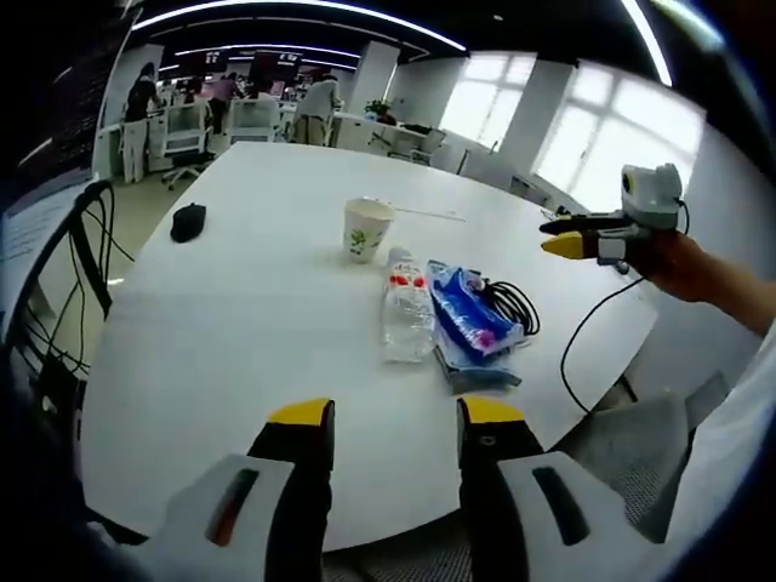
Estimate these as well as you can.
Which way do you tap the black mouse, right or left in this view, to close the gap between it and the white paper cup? right
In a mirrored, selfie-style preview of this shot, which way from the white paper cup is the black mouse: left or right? right
